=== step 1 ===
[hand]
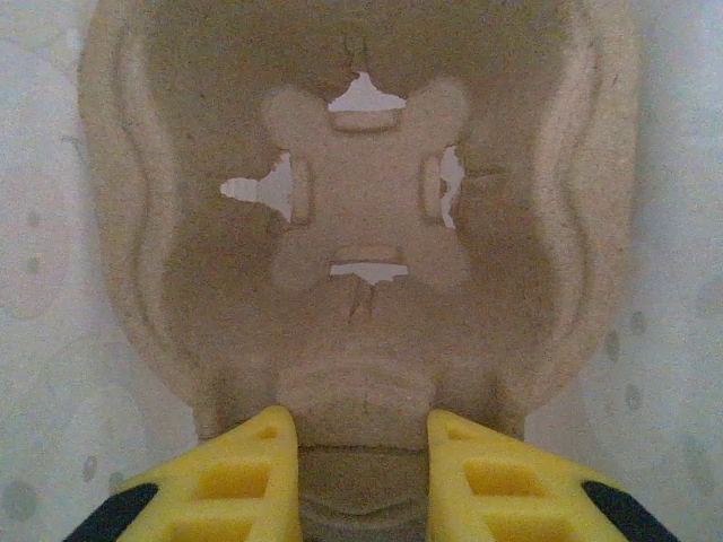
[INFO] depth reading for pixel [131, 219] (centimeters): 8.7
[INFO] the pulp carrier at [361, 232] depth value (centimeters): 12.4
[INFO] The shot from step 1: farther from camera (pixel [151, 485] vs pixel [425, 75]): pixel [425, 75]
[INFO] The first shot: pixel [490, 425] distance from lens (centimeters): 9.1
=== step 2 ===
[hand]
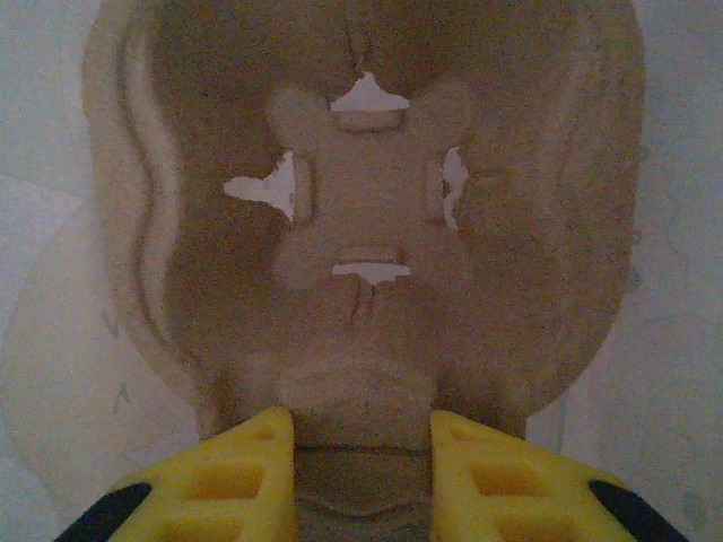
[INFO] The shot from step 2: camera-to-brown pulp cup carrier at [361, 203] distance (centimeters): 12.1
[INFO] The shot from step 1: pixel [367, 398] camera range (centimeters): 8.5
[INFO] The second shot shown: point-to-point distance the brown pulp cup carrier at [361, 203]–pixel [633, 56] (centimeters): 6.8
